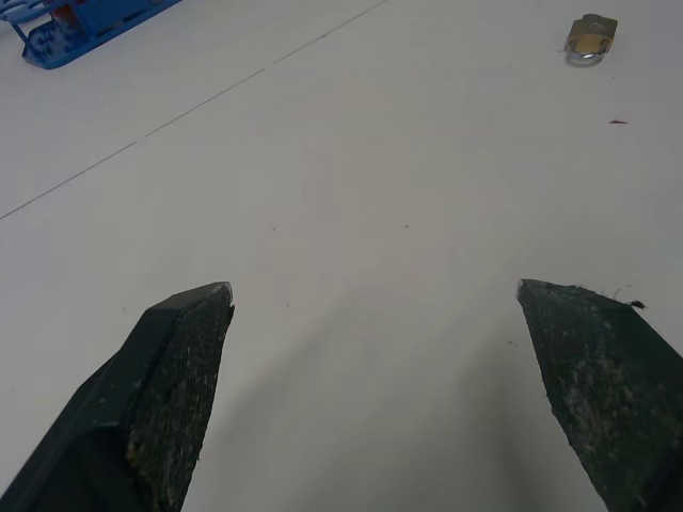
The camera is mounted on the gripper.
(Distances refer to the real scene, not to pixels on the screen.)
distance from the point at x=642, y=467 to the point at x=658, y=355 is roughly 0.017 metres
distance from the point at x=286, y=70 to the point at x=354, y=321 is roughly 0.226 metres
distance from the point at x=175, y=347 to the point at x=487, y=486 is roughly 0.094 metres
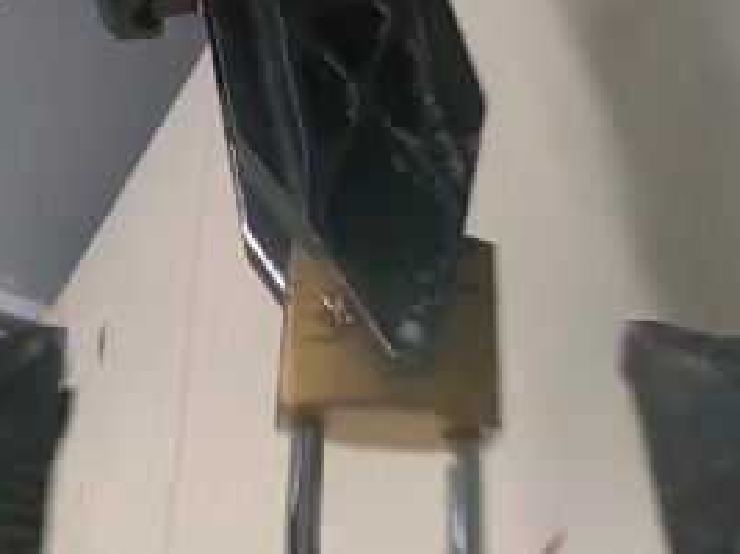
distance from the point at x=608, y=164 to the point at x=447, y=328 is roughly 0.170 metres
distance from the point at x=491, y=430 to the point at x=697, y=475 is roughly 0.025 metres
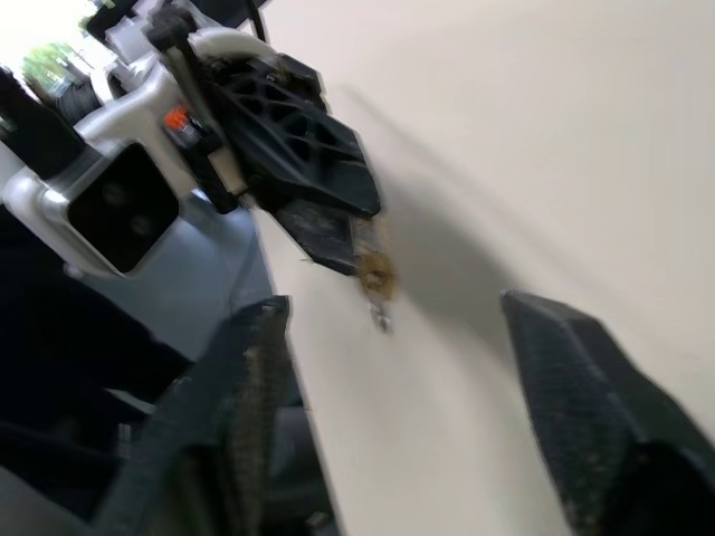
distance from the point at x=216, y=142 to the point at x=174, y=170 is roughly 0.030 metres
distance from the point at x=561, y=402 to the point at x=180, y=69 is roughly 0.144 metres
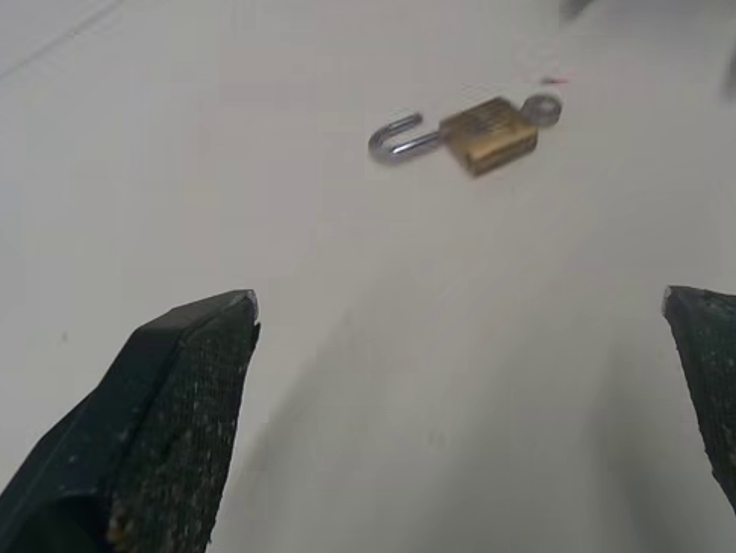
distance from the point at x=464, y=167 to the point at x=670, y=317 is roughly 0.100 metres
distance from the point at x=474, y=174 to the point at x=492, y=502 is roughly 0.096 metres
